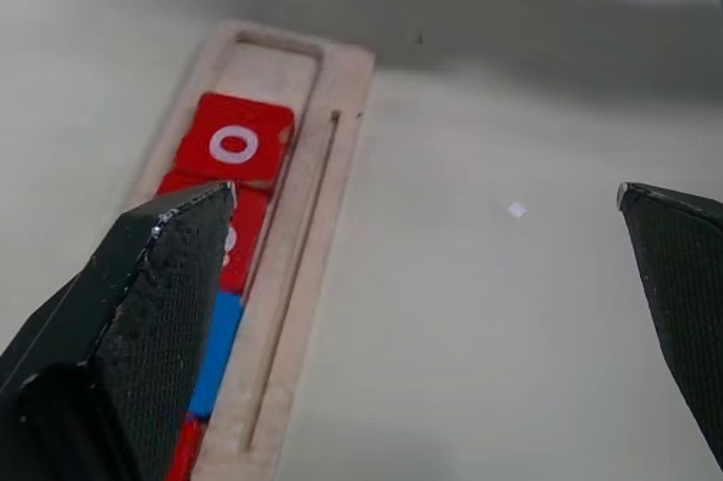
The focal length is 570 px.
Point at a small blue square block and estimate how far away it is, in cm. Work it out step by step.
Position in the image: (228, 312)
Edge pixels: (200, 418), (231, 296)
Size in pixels = √((231 - 200)² + (418 - 296)²) = 126 px
Real size ≈ 3.0 cm
Depth = focal length · real size / size in pixels = 570 · 3.0 / 126 = 13.6 cm
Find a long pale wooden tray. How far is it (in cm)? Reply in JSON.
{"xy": [314, 76], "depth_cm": 20.0}
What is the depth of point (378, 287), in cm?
16.5
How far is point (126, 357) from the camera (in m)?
0.063
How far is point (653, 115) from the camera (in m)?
0.214
